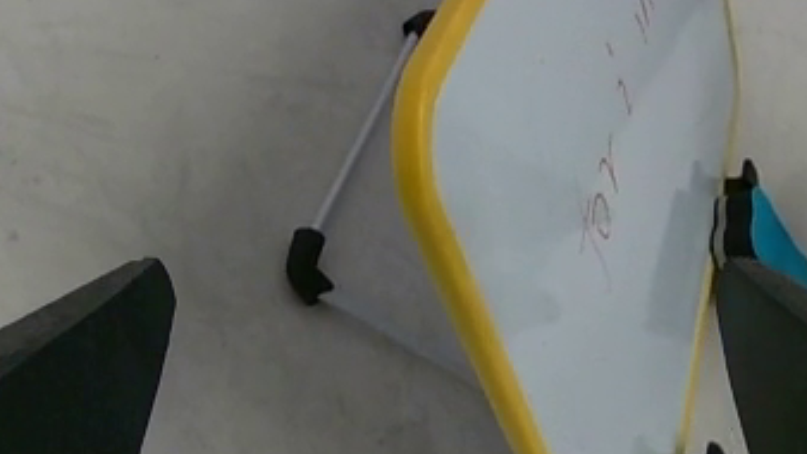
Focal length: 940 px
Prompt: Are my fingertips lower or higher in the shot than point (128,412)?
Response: higher

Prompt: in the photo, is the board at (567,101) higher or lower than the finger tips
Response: higher

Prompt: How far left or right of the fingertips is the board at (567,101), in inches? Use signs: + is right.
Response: 1.2

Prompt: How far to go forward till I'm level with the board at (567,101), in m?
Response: 0.077

